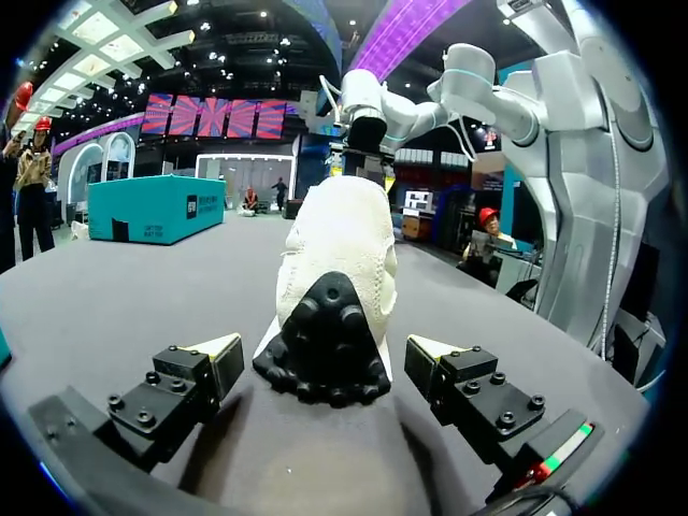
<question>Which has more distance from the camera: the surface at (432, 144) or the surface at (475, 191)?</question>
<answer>surface at (432, 144)</answer>
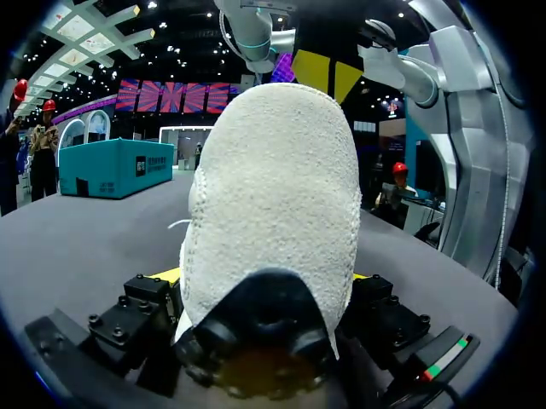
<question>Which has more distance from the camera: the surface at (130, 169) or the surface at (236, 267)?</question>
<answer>surface at (130, 169)</answer>
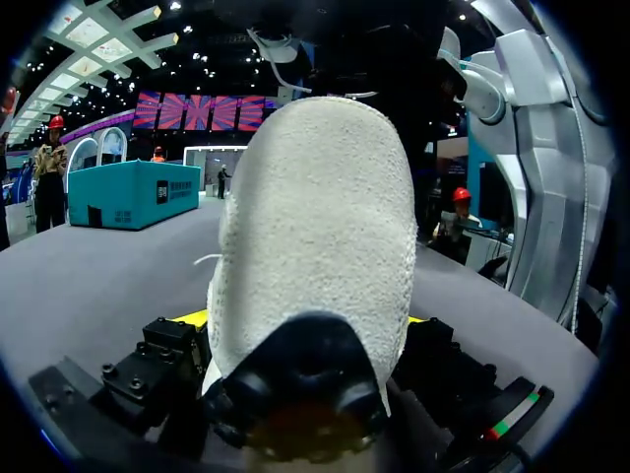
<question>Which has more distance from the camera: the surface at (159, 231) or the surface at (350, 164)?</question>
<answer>surface at (159, 231)</answer>
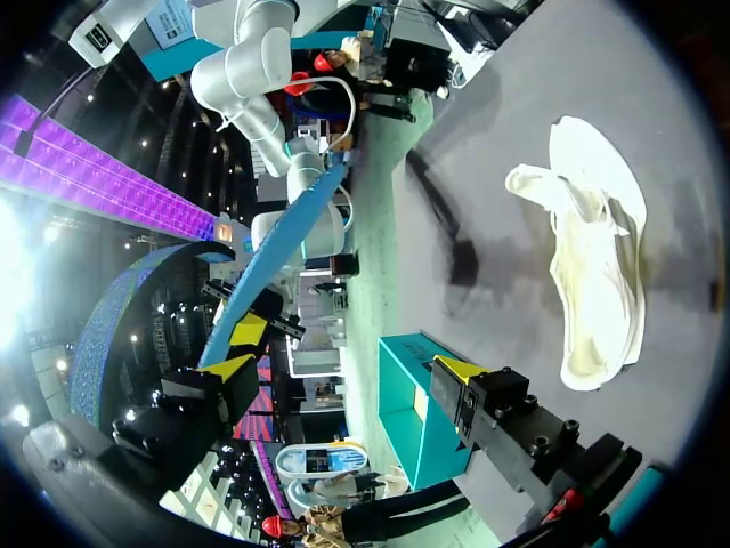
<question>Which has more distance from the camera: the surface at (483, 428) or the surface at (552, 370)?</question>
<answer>surface at (552, 370)</answer>
